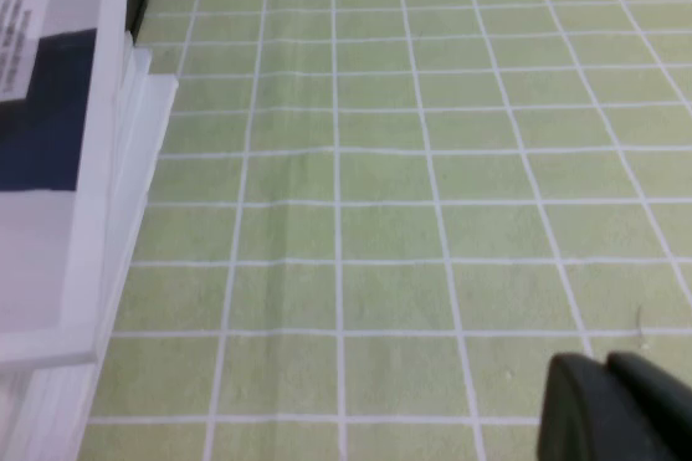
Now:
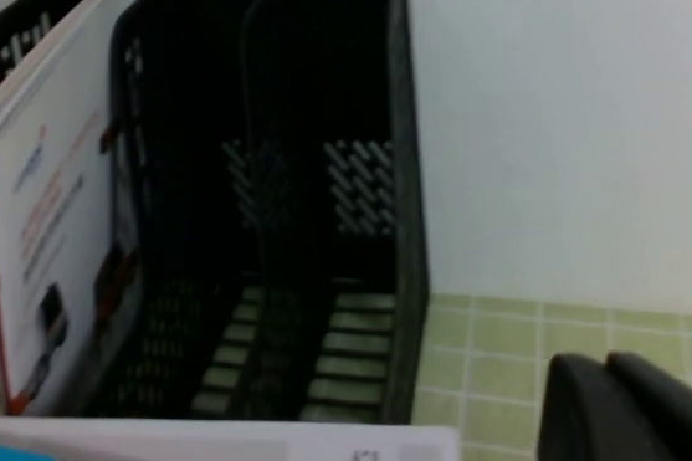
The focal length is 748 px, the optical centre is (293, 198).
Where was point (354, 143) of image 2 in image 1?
out of view
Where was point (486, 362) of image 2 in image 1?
[211, 18]
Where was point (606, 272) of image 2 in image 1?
out of view
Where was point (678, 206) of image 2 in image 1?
out of view
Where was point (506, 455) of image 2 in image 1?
[227, 81]
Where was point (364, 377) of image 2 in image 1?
hidden
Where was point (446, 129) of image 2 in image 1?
out of view
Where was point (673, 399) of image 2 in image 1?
on the gripper
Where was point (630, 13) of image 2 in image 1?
out of view
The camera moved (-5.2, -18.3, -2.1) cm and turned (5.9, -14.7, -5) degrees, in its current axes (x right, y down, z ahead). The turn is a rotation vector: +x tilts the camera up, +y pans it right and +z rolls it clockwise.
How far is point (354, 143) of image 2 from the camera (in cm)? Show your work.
Same point in image 1: out of view, so can't triangulate
Estimated depth ≈ 54.1 cm
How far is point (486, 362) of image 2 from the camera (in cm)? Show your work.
Same point in image 1: (211, 18)
Lens distortion: small
With the camera's turn undone = (211, 18) rotated by (-5.9, 14.7, 5) degrees = (416, 99)
Disparity in y = 99 − 362 = -263 px
Pixels from centre = 99 − 198 = -99 px
Depth = (focal length × move down − pixels from centre × move ahead) ÷ disparity = (748 × (-18.3) − (-99) × (-2.1)) ÷ (-263) = (-13688.4 − 207.9) ÷ (-263) = -13896.3 ÷ (-263) = 52.8 cm
